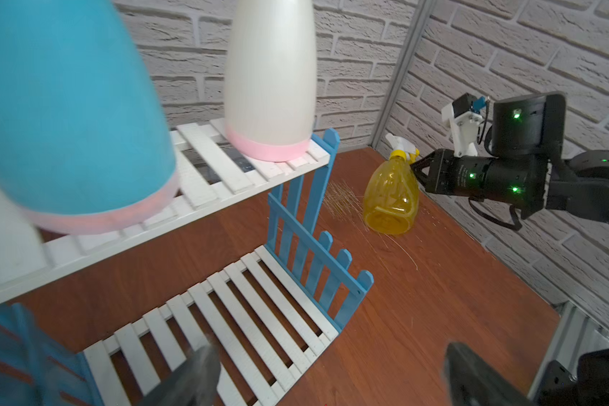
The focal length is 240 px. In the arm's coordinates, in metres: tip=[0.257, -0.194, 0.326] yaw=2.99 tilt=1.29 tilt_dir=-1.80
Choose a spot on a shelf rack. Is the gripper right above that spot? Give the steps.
Shelf rack: at (256, 310)
Where the gripper would land: below the picture
Gap right in the picture ~ -0.058 m
Gap up in the picture ~ 0.155 m
Picture right, in the arm's axes = (cos(yaw), sin(yaw)) = (cos(2.99), sin(2.99)) = (-0.989, 0.151)
Picture up, in the arm's axes = (-sin(yaw), cos(yaw)) = (-0.151, -0.989)
Move = gap right * picture right + gap up * picture up = -0.058 * (-0.989, 0.151) + 0.155 * (-0.151, -0.989) = (0.034, -0.162) m
Target = tip + move = (0.257, -0.194) + (0.034, -0.162) = (0.291, -0.356) m
Length of the move = sqrt(0.034**2 + (-0.162)**2) = 0.166 m
Lined up (within 0.02 m)? 0.166 >= 0.02, so no
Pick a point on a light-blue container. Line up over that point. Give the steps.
Light-blue container: at (76, 116)
Where the gripper would land: below the picture
Gap right in the picture ~ -0.122 m
Gap up in the picture ~ 0.071 m
Picture right, in the arm's axes = (cos(yaw), sin(yaw)) = (cos(2.99), sin(2.99)) = (-0.989, 0.151)
Picture up, in the arm's axes = (-sin(yaw), cos(yaw)) = (-0.151, -0.989)
Move = gap right * picture right + gap up * picture up = -0.122 * (-0.989, 0.151) + 0.071 * (-0.151, -0.989) = (0.110, -0.089) m
Target = tip + move = (0.257, -0.194) + (0.110, -0.089) = (0.367, -0.283) m
Length of the move = sqrt(0.110**2 + (-0.089)**2) = 0.141 m
Lined up to begin with (within 0.02 m)? 0.141 >= 0.02, so no
